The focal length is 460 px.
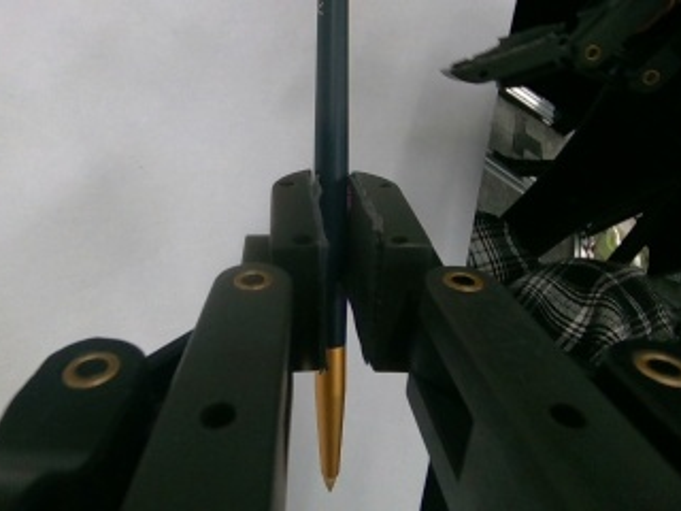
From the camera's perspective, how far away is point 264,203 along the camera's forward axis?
0.21 metres

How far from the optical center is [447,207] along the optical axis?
26.6cm

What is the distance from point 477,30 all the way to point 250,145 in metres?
0.24

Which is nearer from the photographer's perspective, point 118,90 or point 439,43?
point 118,90

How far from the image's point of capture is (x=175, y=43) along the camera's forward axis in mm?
222

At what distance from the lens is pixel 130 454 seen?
5.4 cm

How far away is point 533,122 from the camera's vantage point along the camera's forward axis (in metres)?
1.61

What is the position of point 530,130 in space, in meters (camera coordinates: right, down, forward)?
(0.630, -0.414, 1.583)

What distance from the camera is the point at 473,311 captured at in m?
0.07

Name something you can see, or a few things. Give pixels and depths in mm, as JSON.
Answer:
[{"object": "pencil", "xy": [333, 94], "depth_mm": 117}, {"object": "plaid sleeve", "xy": [588, 309], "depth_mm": 290}]

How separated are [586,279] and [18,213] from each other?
314 mm

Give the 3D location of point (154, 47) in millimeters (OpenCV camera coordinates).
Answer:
(-90, -100, 215)

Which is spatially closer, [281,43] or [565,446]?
[565,446]

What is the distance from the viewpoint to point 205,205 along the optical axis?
0.636 feet

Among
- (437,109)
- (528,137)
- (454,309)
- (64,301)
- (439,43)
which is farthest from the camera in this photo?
(528,137)

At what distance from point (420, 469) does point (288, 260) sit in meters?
0.14

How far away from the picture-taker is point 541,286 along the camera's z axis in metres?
0.31

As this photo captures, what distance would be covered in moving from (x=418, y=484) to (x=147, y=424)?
0.517 ft
